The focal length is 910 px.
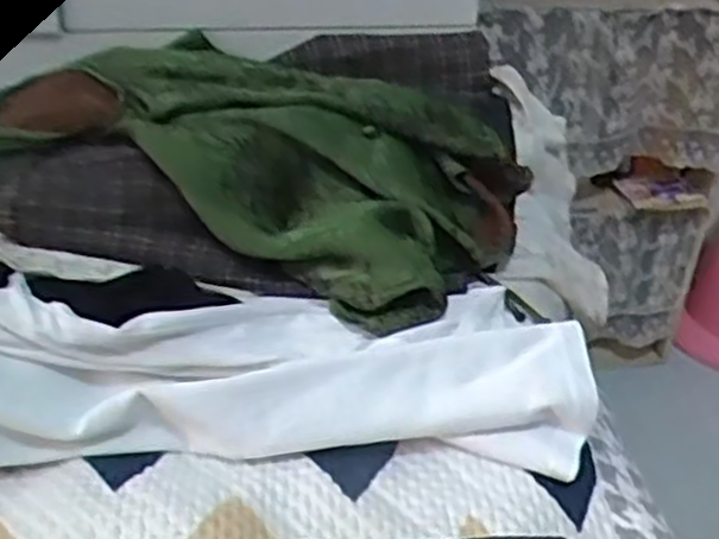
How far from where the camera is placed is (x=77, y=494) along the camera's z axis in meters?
0.539

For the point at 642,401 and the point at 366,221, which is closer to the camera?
the point at 366,221

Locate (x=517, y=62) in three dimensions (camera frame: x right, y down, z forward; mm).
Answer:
(212, -278, 1224)

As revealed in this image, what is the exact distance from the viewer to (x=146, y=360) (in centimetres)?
58.5

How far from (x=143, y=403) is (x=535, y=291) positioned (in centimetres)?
34.3

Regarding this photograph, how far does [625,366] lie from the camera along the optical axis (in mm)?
1624

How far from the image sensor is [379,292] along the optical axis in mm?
625

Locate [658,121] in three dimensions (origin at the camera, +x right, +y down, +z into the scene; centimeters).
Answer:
(45.1, -22.3, 137.6)

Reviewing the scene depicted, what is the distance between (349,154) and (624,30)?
696 millimetres

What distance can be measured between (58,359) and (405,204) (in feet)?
0.881

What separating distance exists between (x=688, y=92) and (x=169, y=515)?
1.084 m

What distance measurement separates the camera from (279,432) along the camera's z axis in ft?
1.893

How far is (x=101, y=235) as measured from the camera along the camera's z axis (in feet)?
2.304

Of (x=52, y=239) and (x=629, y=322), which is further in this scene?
(x=629, y=322)

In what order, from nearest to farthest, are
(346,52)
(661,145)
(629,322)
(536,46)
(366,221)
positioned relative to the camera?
(366,221) → (346,52) → (536,46) → (661,145) → (629,322)

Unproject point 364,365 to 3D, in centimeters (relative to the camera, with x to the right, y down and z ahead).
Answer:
(0.3, 6.2, 59.4)

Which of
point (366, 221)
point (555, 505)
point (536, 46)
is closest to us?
point (555, 505)

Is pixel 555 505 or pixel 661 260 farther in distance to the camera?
pixel 661 260

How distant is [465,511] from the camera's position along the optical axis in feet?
1.835

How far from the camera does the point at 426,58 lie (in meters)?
0.837

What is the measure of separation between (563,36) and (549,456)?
77.2cm

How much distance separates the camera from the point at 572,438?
608 mm

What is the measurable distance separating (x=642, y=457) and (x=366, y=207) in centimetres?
115.4
